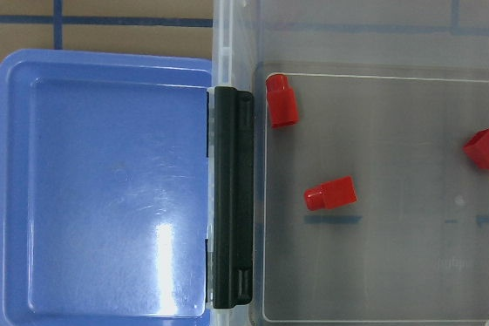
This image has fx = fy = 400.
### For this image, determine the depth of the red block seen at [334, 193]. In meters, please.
0.46m

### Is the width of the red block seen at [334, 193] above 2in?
Nope

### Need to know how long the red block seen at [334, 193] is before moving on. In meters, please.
0.06m

